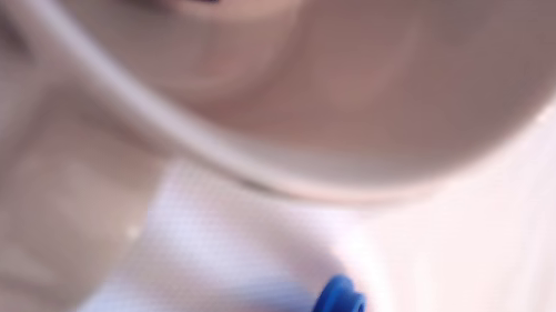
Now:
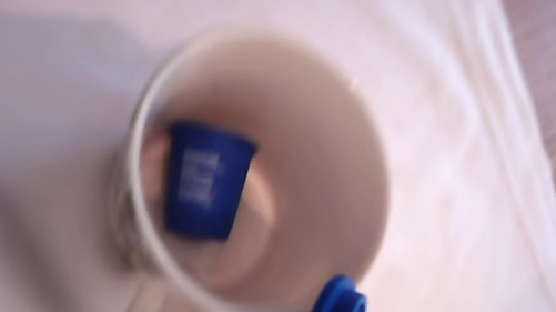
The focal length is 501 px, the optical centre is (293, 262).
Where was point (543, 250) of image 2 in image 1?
out of view
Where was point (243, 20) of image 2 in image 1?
out of view
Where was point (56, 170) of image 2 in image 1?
out of view
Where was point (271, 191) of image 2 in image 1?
out of view
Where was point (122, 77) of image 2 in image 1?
out of view
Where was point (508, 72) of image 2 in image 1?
out of view
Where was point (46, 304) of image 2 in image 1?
out of view
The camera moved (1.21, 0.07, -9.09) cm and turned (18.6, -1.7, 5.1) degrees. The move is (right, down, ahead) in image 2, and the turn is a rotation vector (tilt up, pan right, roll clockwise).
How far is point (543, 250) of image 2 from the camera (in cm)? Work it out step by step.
Match in image 1: out of view, so can't triangulate
Depth by eye ≈ 37.3 cm
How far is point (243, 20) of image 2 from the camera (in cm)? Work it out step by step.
Match in image 1: out of view, so can't triangulate
Depth by eye ≈ 26.8 cm
